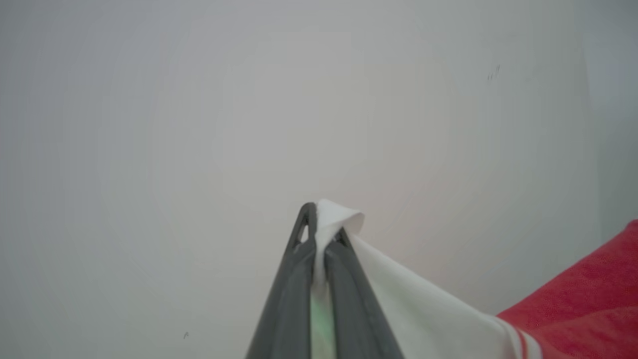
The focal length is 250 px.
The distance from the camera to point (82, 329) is 28 cm.
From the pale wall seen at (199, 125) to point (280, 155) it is 12 cm.
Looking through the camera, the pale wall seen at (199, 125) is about 34 cm away.
